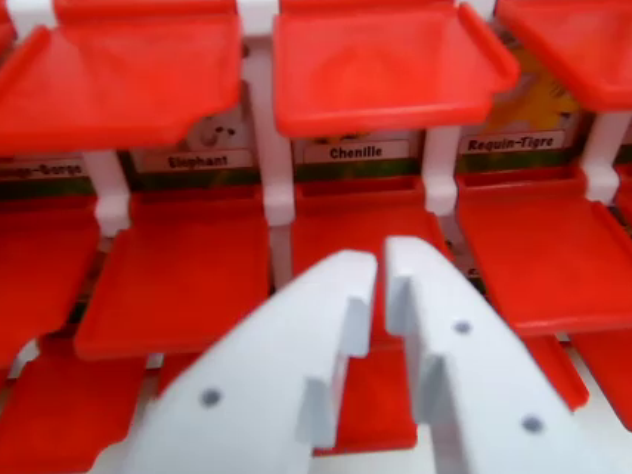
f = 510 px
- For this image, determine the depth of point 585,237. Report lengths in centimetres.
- 9.0 centimetres
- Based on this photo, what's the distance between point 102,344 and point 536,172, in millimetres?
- 85 millimetres
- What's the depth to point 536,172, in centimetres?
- 10.2 centimetres
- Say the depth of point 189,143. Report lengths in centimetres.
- 9.7 centimetres
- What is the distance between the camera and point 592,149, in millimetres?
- 96 millimetres
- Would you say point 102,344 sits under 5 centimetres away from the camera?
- Nope
